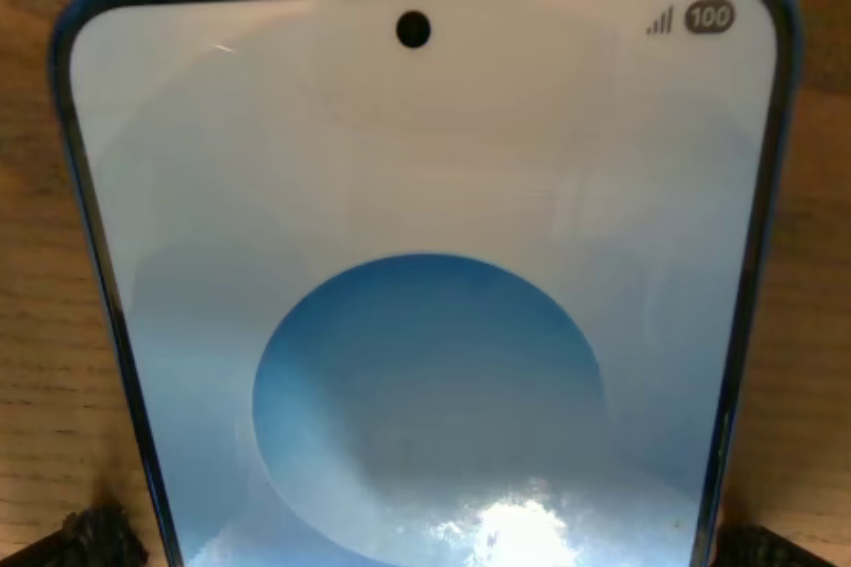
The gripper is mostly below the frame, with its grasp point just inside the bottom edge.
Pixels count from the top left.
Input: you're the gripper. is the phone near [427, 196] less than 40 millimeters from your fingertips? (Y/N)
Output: N
